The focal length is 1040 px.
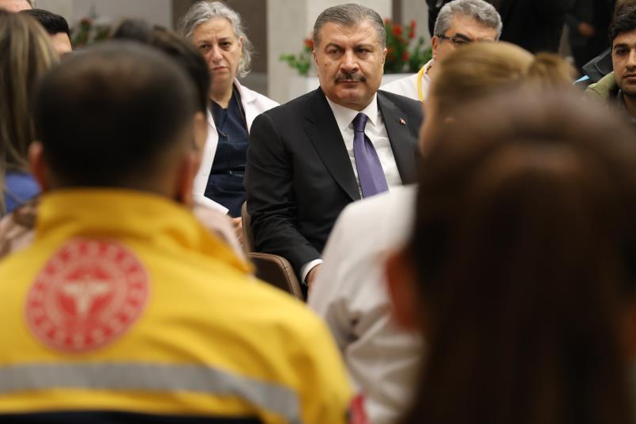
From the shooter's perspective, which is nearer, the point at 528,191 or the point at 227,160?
the point at 528,191

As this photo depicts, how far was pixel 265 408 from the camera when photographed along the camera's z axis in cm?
117

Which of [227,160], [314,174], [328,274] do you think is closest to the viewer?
[328,274]

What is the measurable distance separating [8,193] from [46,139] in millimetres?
729

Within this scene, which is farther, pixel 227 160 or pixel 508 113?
pixel 227 160

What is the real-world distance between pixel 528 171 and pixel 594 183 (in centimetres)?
5

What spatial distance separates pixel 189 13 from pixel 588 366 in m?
3.96

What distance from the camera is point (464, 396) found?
77 centimetres

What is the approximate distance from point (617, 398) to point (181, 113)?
698 mm

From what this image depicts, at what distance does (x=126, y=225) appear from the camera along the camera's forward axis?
3.93 ft

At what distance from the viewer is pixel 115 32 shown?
1921 millimetres

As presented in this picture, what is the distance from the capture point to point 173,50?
184 centimetres

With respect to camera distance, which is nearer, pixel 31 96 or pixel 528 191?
pixel 528 191

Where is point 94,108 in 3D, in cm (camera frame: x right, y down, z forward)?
(-26, -12, 123)

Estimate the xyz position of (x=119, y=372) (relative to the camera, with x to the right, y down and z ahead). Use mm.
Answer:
(-220, 178, 1154)

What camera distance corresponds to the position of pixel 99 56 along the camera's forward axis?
1271 mm

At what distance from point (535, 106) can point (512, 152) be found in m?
0.07

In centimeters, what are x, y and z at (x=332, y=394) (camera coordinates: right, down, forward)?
(2, 21, 120)

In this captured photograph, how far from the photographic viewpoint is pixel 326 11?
3895 millimetres

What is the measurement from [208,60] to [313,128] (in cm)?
101

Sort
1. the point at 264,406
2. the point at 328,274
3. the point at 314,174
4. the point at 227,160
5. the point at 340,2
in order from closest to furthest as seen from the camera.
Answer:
the point at 264,406 → the point at 328,274 → the point at 314,174 → the point at 227,160 → the point at 340,2

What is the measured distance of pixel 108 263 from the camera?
3.90 feet

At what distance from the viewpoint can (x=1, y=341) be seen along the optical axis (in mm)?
1176
